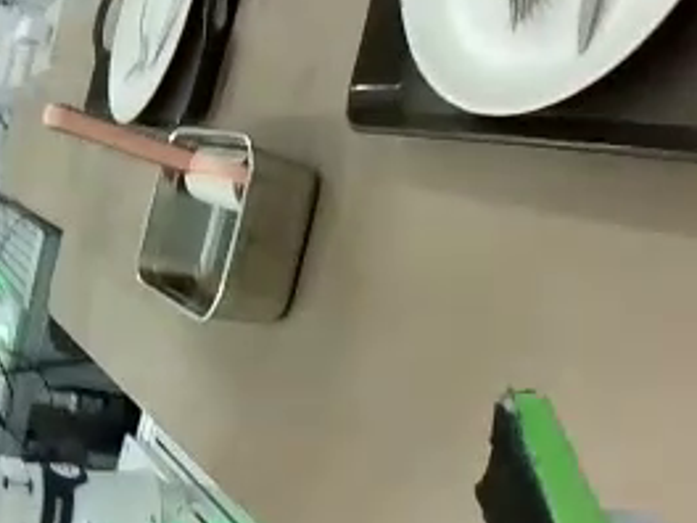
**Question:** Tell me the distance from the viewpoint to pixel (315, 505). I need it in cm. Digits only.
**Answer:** 56.0

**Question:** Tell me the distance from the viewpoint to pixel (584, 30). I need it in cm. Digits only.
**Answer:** 41.5

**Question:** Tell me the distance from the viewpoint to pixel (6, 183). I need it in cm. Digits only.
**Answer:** 258.6

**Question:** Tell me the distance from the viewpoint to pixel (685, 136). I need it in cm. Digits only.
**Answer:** 37.3

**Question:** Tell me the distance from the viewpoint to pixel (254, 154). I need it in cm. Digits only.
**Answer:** 59.5

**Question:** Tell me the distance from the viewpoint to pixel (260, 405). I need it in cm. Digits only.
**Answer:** 64.5

